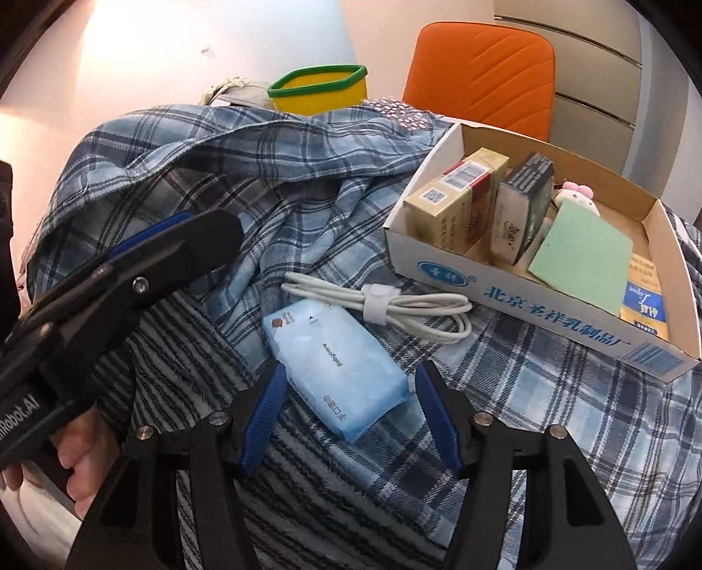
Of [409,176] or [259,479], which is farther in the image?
[409,176]

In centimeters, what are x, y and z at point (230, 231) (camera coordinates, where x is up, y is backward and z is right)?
(2.1, -7.9, -3.9)

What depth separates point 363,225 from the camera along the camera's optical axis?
212 mm

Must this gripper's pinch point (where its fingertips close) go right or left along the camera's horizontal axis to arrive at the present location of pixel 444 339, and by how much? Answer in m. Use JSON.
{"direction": "right", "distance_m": 0.050}

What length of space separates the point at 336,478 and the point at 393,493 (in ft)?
0.09

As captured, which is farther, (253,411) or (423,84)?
(423,84)

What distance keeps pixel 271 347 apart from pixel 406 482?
0.313ft

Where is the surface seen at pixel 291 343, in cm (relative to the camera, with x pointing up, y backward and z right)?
(-2.3, -12.7, -2.9)

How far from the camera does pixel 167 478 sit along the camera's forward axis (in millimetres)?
52

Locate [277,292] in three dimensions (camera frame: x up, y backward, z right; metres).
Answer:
(0.002, -0.161, -0.045)

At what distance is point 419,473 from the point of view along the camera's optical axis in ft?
0.35

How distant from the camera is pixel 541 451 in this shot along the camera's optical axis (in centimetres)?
5.6

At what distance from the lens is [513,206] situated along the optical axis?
0.363 ft

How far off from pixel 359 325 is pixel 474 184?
102 millimetres

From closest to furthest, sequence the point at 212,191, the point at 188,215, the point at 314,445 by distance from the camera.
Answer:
the point at 314,445 < the point at 188,215 < the point at 212,191

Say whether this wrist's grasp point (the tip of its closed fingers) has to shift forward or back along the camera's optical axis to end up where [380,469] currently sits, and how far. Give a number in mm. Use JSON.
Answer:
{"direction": "back", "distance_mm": 28}

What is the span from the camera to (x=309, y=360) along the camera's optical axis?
0.12 metres

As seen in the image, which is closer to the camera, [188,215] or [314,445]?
[314,445]

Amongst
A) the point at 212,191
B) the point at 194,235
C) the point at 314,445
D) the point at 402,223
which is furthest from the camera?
the point at 212,191

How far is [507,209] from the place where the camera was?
0.12m

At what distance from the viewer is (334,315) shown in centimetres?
14.5

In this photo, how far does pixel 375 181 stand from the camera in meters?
0.23

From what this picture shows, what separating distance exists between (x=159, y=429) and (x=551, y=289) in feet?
0.72

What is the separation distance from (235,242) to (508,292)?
0.13 meters

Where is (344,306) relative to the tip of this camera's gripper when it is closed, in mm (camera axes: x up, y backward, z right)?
(31, -20, -5)

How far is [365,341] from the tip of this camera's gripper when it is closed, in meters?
0.02

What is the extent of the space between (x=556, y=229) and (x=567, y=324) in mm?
66
